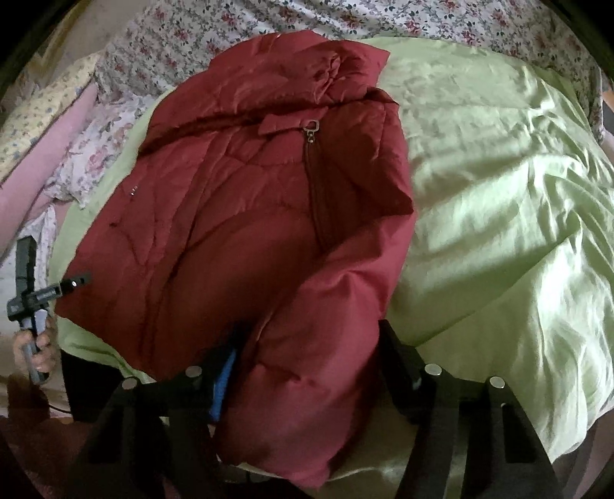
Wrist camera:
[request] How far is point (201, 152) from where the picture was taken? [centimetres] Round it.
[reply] 28
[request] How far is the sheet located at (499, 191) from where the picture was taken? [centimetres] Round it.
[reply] 14
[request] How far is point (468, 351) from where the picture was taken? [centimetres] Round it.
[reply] 10
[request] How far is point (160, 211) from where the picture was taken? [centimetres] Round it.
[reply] 25
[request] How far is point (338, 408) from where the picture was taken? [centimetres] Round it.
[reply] 9
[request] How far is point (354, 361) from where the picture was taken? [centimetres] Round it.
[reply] 9
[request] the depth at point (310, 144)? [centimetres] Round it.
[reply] 21
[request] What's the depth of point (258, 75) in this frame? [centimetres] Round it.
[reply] 25
